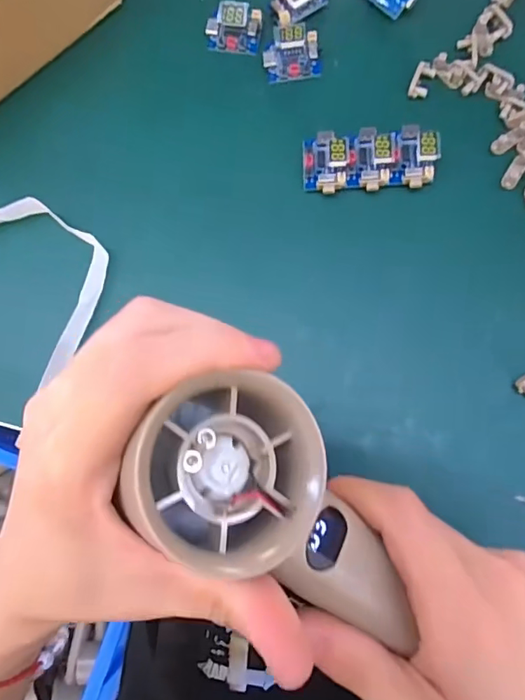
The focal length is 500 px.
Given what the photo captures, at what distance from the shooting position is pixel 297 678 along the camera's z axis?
0.424 feet

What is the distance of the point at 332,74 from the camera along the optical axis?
0.278 metres

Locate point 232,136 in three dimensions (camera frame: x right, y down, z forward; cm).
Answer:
(-1.6, -11.7, 27.7)

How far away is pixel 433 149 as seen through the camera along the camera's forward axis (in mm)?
251

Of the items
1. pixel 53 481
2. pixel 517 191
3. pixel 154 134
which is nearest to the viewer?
pixel 53 481

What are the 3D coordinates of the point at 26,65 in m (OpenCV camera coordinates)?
(-0.133, -0.160, 0.283)

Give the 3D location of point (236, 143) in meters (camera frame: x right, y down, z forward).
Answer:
(-0.014, -0.112, 0.276)

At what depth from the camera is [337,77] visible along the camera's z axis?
278 mm

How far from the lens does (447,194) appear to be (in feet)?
0.851

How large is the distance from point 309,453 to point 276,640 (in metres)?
0.053

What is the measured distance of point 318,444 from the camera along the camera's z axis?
0.499 ft

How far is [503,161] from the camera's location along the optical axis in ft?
0.847

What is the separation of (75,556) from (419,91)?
270mm

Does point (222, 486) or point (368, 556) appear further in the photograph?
point (368, 556)

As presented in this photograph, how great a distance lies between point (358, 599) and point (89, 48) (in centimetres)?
31.7

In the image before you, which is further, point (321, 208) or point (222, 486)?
point (321, 208)

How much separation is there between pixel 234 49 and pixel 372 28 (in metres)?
0.076

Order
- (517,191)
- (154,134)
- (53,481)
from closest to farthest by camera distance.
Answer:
(53,481), (517,191), (154,134)

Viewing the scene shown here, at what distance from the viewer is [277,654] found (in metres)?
0.130

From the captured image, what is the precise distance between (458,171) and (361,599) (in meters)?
0.211

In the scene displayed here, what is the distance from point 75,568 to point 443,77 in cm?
28.5

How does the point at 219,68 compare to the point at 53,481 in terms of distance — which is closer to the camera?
the point at 53,481

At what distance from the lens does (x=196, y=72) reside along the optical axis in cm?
28.5
